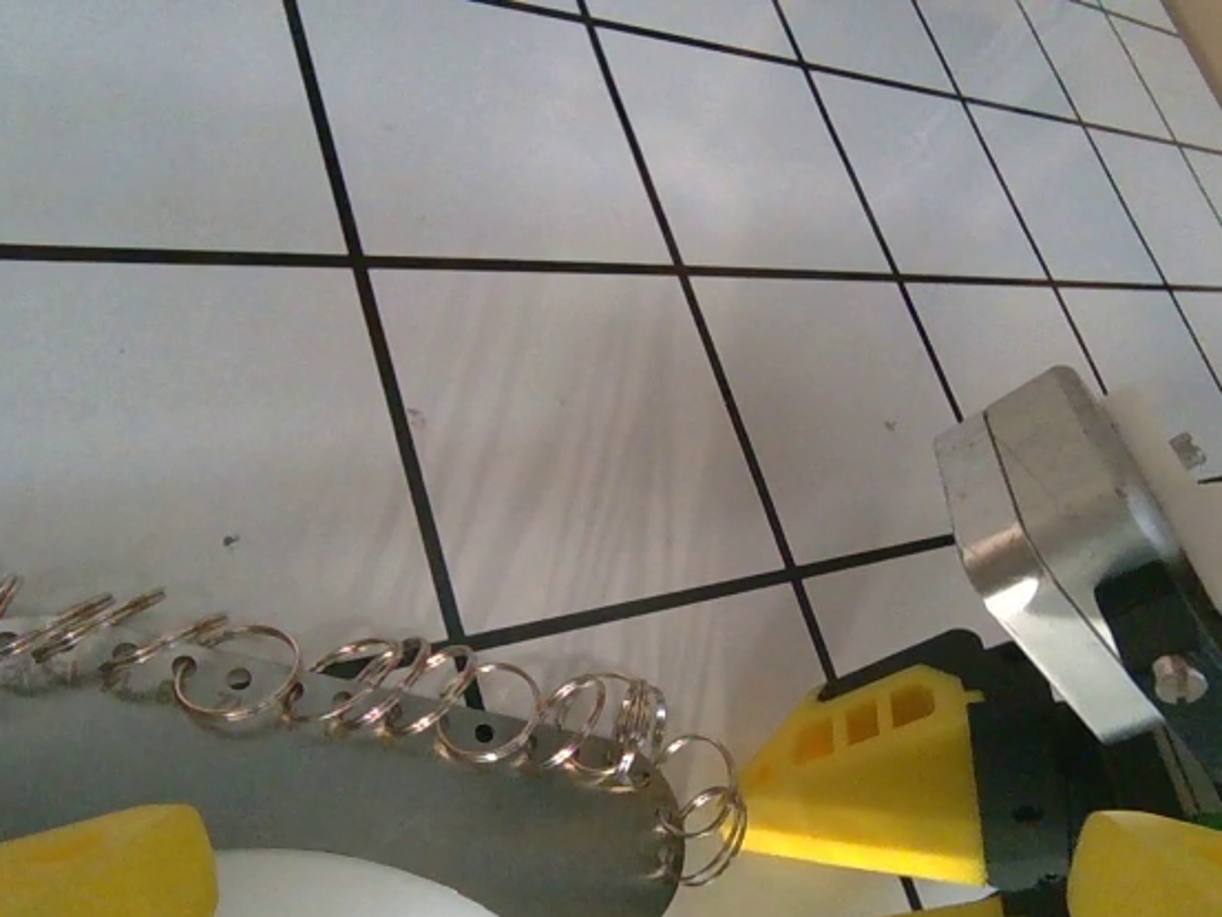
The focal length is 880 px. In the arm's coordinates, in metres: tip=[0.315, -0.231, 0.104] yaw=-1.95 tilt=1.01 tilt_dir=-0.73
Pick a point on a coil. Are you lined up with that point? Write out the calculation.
Coil: pixel (385, 708)
Where the gripper would land, going straight down: (405, 901)
Gap right in the image ≈ -0.009 m
Gap up in the image ≈ 0.036 m
Image right, in the arm's axes = (cos(yaw), sin(yaw)) = (cos(-1.95), sin(-1.95)) = (-0.370, -0.929)
Image up, in the arm's axes = (-sin(yaw), cos(yaw)) = (0.929, -0.370)
Move = gap right · image right + gap up · image up = -0.009 · (-0.370, -0.929) + 0.036 · (0.929, -0.370) = (0.037, -0.005) m
New position = tip + move = (0.315, -0.231) + (0.037, -0.005) = (0.352, -0.236) m
Distance to move = √(0.037² + (-0.005)²) = 0.037 m
Lined up (within 0.02 m)? 0.037 ≥ 0.02, so no
